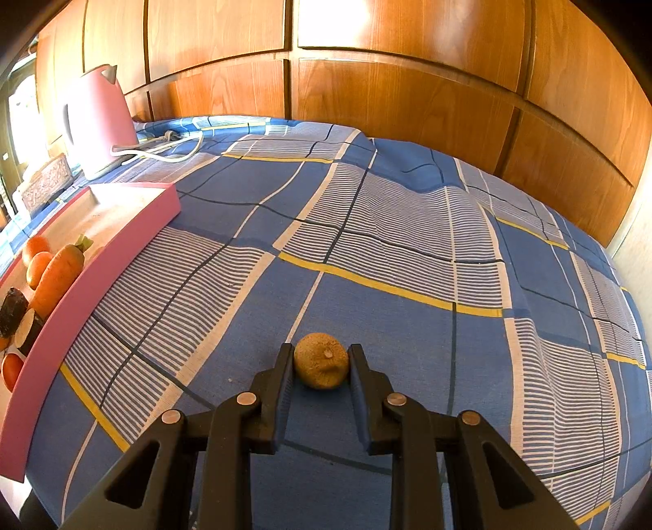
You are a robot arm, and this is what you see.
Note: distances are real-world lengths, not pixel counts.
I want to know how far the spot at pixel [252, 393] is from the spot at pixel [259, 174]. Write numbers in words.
Twenty-five centimetres.

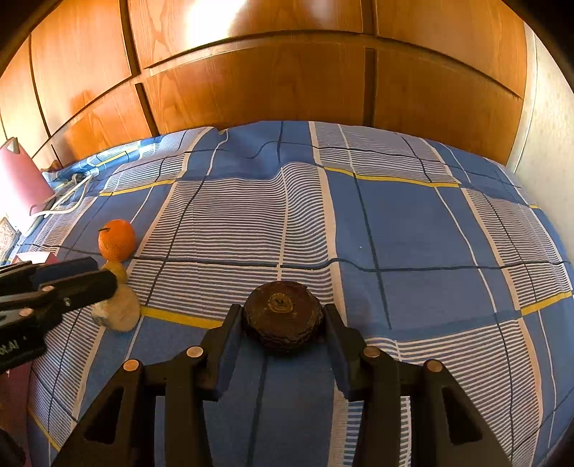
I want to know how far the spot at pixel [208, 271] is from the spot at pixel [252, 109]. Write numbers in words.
Twenty-nine centimetres.

